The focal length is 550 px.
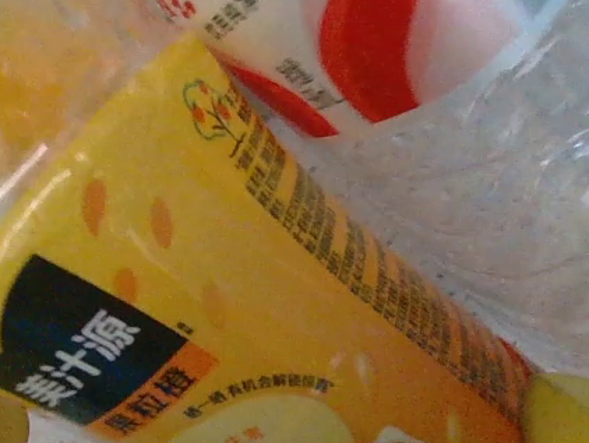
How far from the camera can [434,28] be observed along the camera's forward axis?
0.230 feet

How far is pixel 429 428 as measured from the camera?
0.277 feet

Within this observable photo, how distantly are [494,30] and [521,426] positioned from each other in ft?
0.217

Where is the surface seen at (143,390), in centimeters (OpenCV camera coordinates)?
(-1.9, 2.1, 6.8)

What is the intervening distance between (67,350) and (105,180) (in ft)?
0.067

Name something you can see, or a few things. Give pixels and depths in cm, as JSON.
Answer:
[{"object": "orange juice bottle", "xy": [233, 320], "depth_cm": 6.9}]

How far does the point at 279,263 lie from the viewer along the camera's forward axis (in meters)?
0.073

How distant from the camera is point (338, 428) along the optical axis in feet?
0.255

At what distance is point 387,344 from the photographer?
8.2 cm

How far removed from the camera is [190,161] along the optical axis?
0.067 metres

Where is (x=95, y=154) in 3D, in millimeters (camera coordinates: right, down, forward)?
(-23, -8, 61)

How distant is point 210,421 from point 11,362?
26 millimetres

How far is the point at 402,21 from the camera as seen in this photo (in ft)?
0.229

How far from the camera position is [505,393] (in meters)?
0.097

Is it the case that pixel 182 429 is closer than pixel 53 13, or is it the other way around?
pixel 182 429

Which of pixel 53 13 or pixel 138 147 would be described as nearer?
pixel 138 147
